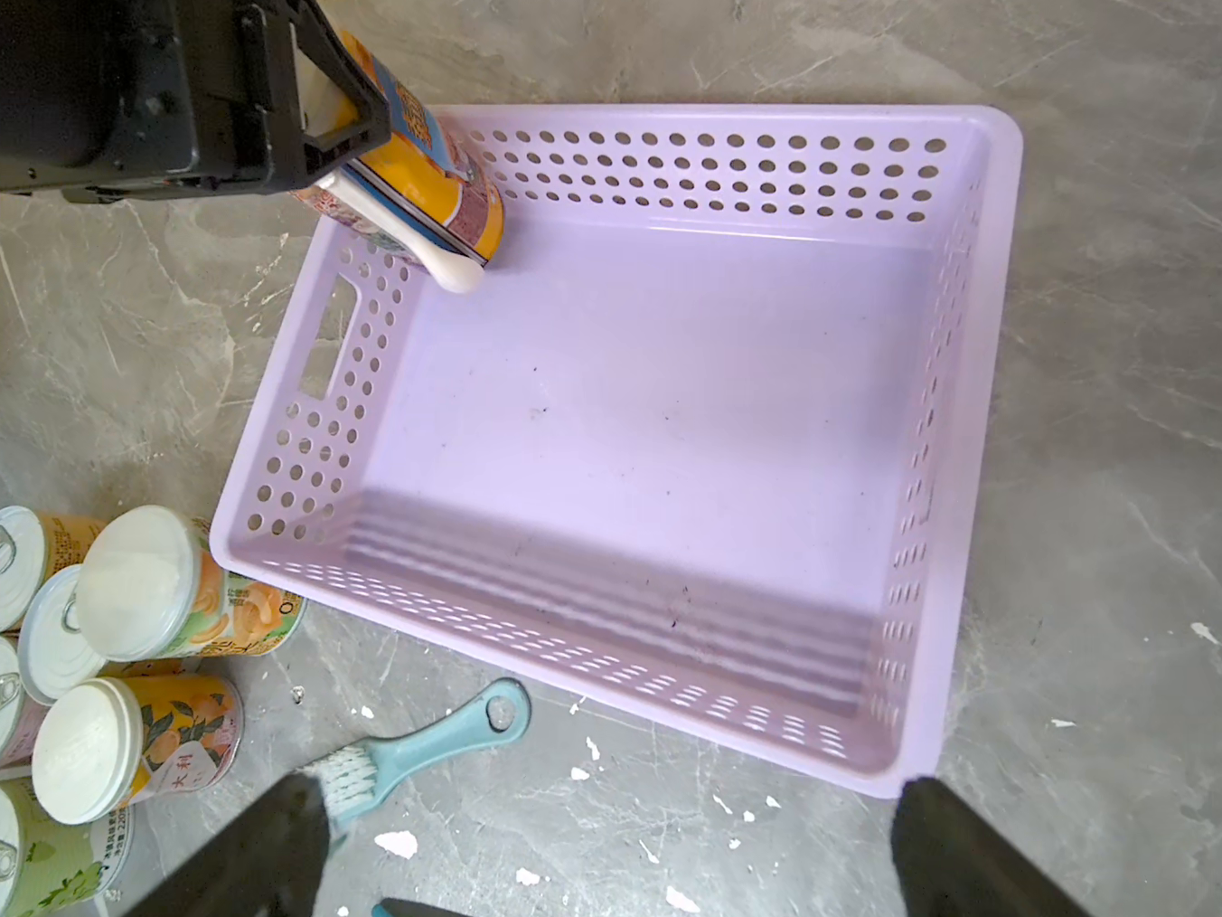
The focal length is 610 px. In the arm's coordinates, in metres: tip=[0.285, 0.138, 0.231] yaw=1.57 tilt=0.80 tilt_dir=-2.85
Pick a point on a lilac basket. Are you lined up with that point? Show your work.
Lilac basket: at (624, 470)
Where the gripper would land if lowered vertically: (707, 721)
Gap right in the picture ≈ -0.051 m
Gap up in the picture ≈ 0.115 m
Picture right, in the arm's axes = (cos(yaw), sin(yaw)) = (cos(1.57), sin(1.57)) = (0.001, 1.000)
Picture up, in the arm's axes = (-sin(yaw), cos(yaw)) = (-1.000, 0.001)
Move = gap right × picture right + gap up × picture up = -0.051 × (0.001, 1.000) + 0.115 × (-1.000, 0.001) = (-0.115, -0.051) m
Target = tip + move = (0.285, 0.138) + (-0.115, -0.051) = (0.170, 0.087) m
Length of the move = √((-0.115)² + (-0.051)²) = 0.126 m
Lined up (within 0.02 m)? 0.126 ≥ 0.02, so no
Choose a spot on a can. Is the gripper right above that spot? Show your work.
Can: at (10, 866)
Where the gripper would land if lowered vertically: (707, 721)
Gap right in the picture ≈ -0.383 m
Gap up in the picture ≈ -0.083 m
Picture right, in the arm's axes = (cos(yaw), sin(yaw)) = (cos(1.57), sin(1.57)) = (0.001, 1.000)
Picture up, in the arm's axes = (-sin(yaw), cos(yaw)) = (-1.000, 0.001)
Move = gap right × picture right + gap up × picture up = -0.383 × (0.001, 1.000) + (-0.083) × (-1.000, 0.001) = (0.083, -0.383) m
Target = tip + move = (0.285, 0.138) + (0.083, -0.383) = (0.368, -0.245) m
Length of the move = √(0.083² + (-0.383)²) = 0.392 m
Lined up (within 0.02 m)? 0.392 ≥ 0.02, so no
